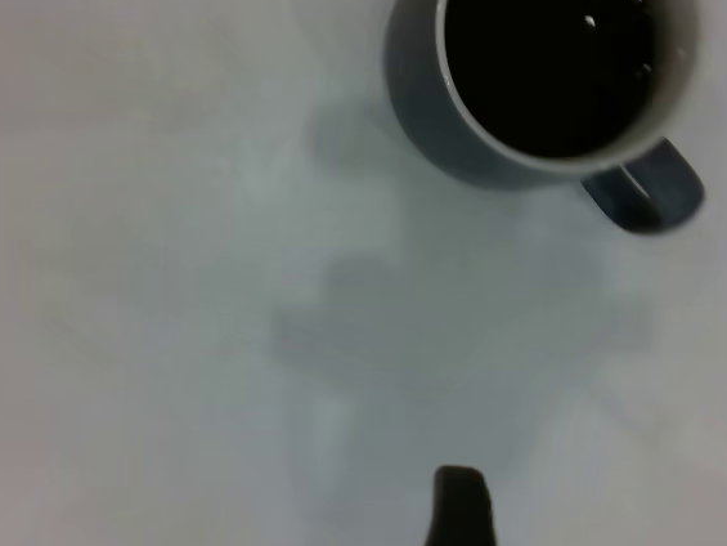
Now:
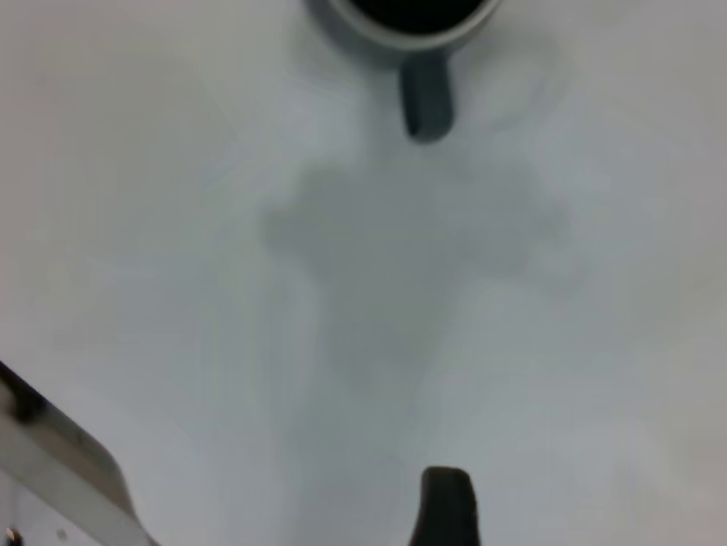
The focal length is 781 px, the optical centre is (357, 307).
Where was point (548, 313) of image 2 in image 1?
[340, 192]
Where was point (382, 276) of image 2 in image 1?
[84, 179]
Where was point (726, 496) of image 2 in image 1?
[657, 407]
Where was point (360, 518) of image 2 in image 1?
[150, 535]
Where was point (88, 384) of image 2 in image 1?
out of view
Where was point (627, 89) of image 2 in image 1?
out of view
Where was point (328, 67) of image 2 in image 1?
out of view
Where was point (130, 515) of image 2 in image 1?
out of view
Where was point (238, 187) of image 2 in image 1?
out of view
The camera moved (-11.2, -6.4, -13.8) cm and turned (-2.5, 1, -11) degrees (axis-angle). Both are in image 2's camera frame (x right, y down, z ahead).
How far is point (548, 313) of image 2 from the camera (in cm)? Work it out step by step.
In image 1: (340, 192)
Lens distortion: small
With the camera's turn undone = (340, 192) rotated by (2.5, -1, 11) degrees = (352, 155)
Disparity in x = 352 - 548 = -196 px
Pixels from centre = 352 - 357 = -5 px
Depth = (focal length · move right - pixels from centre · move ahead) / disparity = (781 · (-11.2) - (-5) · (-13.8)) / (-196) = (-8747.2 - 69) / (-196) = -8816.2 / (-196) = 45.0 cm
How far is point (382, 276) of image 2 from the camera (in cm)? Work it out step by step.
In image 1: (84, 179)
Lens distortion: small
With the camera's turn undone = (84, 179) rotated by (2.5, -1, 11) degrees = (99, 91)
Disparity in x = 99 - 382 = -283 px
Pixels from centre = 99 - 357 = -258 px
Depth = (focal length · move right - pixels from centre · move ahead) / disparity = (781 · (-11.2) - (-258) · (-13.8)) / (-283) = (-8747.2 - 3560.4) / (-283) = -12307.6 / (-283) = 43.5 cm
